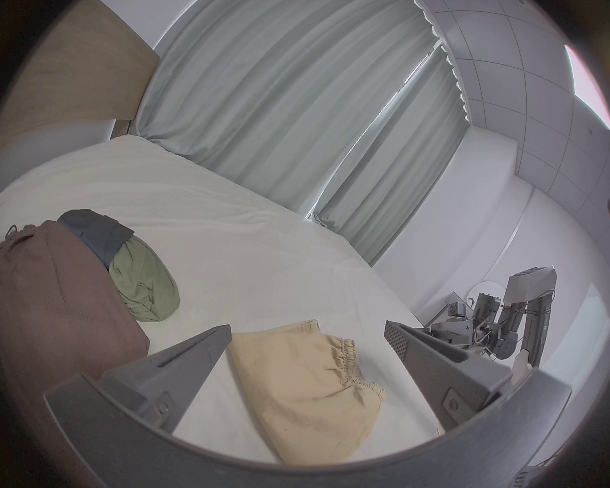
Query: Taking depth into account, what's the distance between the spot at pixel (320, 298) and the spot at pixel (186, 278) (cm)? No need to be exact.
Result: ~37cm
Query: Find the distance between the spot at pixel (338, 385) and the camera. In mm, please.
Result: ~247mm
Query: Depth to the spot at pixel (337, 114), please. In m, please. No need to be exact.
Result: ~0.99m
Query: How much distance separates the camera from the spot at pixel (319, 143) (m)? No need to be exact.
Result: ~1.08m
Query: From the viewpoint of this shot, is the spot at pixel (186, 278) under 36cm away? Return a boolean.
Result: True
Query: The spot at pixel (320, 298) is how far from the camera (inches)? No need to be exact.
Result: ~20in
